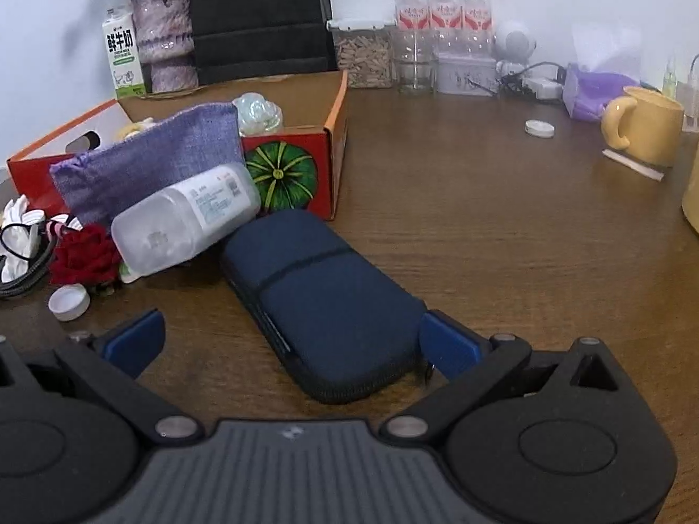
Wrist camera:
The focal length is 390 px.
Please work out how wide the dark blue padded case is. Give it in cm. 6.8
